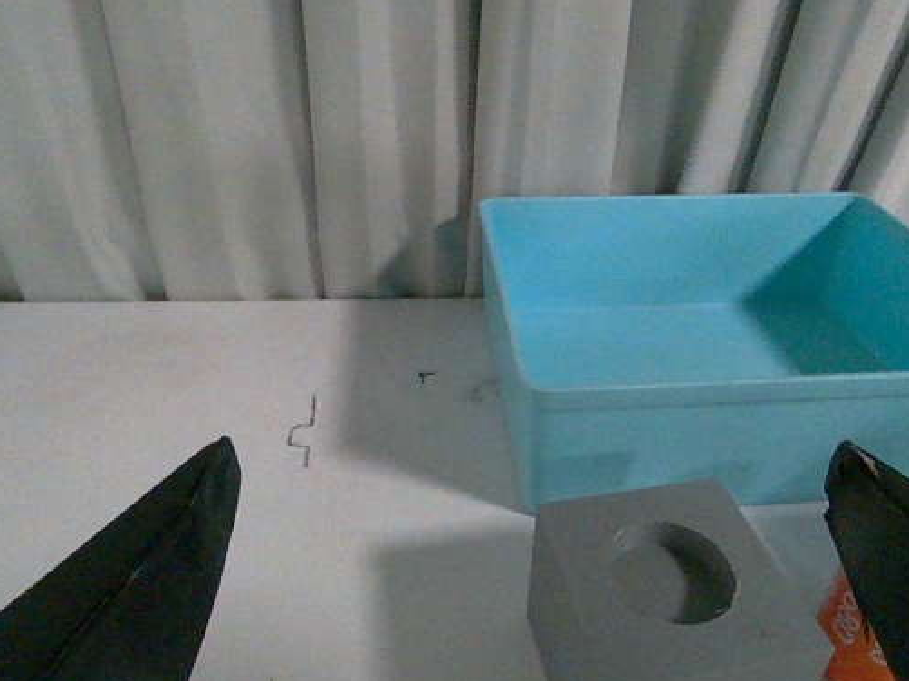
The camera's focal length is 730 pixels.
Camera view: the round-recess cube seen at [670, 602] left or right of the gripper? right
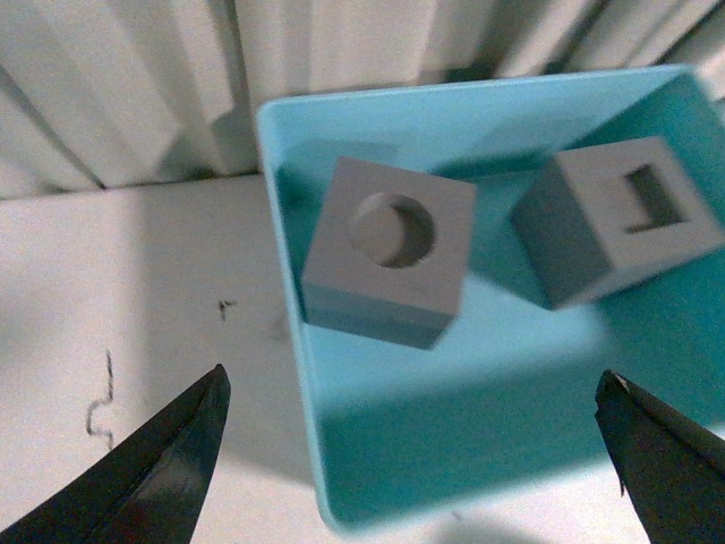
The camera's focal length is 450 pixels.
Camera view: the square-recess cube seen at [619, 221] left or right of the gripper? right
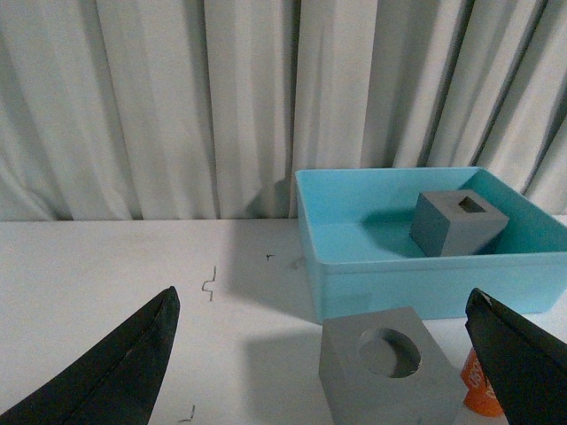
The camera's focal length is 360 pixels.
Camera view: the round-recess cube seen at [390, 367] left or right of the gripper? right
